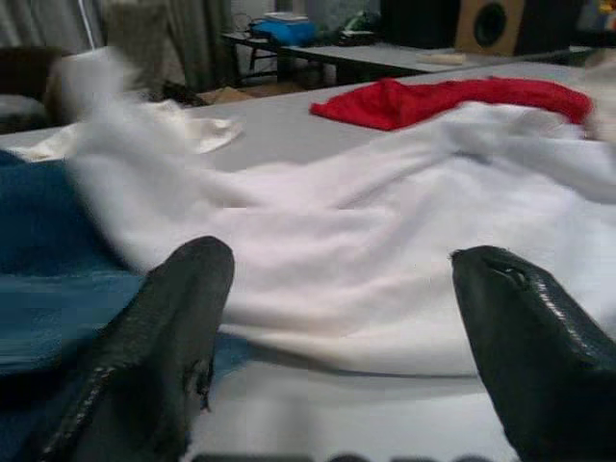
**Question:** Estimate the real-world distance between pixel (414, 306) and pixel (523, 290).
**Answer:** 4.9 in

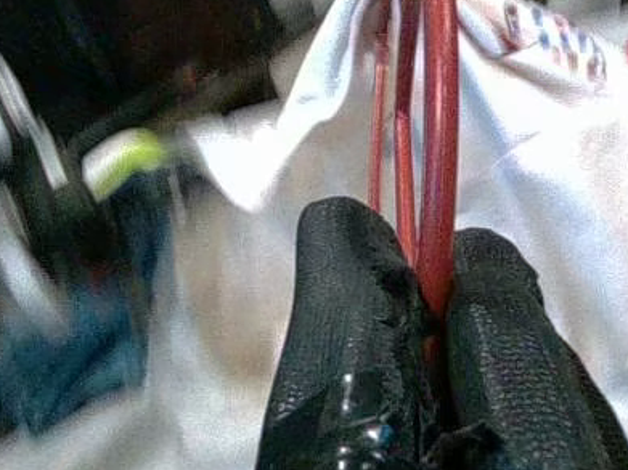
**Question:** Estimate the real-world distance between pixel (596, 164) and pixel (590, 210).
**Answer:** 0.8 in

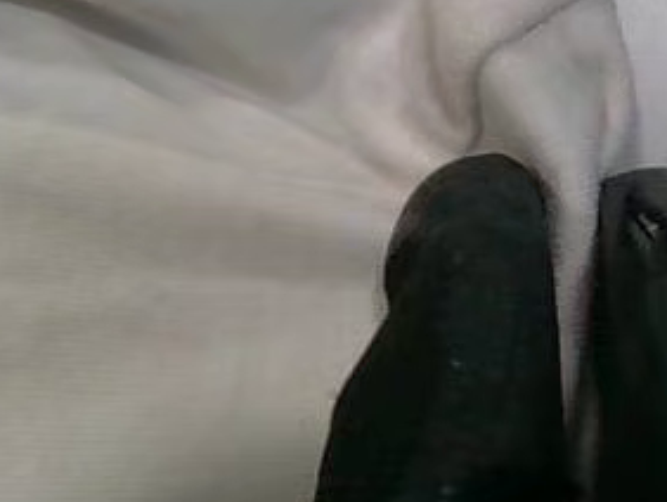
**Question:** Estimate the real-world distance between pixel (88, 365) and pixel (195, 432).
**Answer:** 0.5 in

